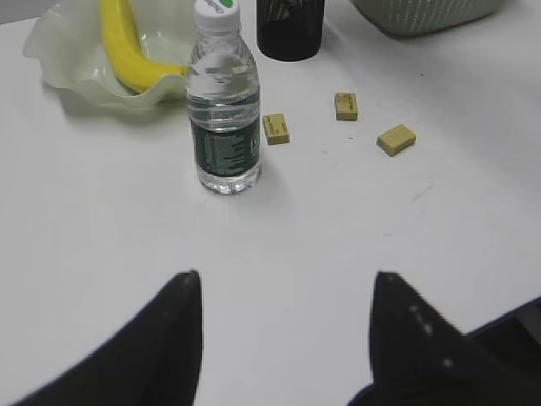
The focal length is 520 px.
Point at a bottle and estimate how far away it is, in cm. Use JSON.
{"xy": [223, 83], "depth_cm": 36.7}
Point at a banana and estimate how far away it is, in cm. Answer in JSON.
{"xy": [139, 73], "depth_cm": 52.2}
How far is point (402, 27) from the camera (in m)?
0.619
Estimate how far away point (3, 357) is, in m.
0.353
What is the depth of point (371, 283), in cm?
39.8
